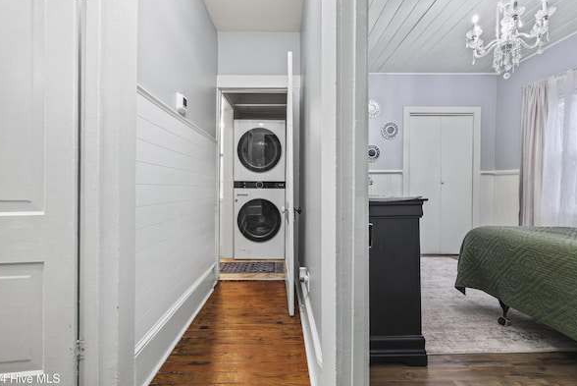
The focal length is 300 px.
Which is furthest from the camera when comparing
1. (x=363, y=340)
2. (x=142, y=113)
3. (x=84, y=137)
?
(x=142, y=113)

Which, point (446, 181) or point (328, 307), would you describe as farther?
point (446, 181)

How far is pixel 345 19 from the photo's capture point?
3.23ft

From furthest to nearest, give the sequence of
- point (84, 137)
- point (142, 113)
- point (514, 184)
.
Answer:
point (514, 184), point (142, 113), point (84, 137)

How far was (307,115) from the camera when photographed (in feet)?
7.27

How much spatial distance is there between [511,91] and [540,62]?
525 mm

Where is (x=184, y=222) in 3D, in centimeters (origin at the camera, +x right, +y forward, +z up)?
(-72, 211, -20)

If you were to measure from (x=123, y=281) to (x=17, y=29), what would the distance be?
3.52ft

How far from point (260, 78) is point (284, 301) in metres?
2.14

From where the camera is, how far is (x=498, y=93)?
4.43 metres

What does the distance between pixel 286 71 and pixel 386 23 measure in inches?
44.1

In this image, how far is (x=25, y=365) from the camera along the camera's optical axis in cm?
119

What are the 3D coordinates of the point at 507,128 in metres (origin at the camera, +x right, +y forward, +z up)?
(3.04, 4.26, 0.90)

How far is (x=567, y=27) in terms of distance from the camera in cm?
317

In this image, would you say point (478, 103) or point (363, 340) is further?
point (478, 103)

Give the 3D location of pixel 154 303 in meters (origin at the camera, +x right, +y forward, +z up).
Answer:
(-0.71, 1.60, -0.58)

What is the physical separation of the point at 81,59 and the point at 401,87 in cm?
423

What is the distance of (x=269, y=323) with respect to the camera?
7.18ft

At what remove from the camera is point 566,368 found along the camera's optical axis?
66.1 inches

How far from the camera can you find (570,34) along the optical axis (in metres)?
3.29

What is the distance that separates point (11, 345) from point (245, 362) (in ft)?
3.43

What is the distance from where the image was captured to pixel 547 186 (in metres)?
3.51

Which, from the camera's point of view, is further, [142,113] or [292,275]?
[292,275]
